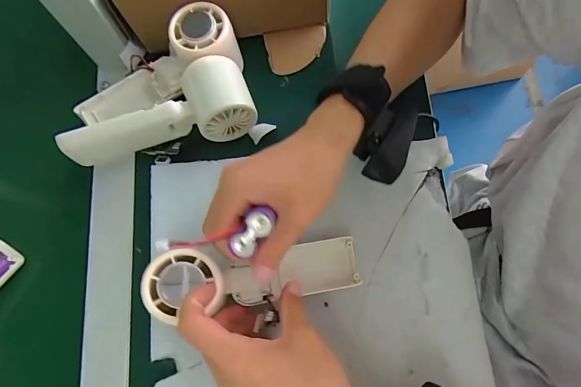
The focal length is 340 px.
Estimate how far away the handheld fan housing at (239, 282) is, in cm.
26.8
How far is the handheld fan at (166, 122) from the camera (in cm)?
30.8
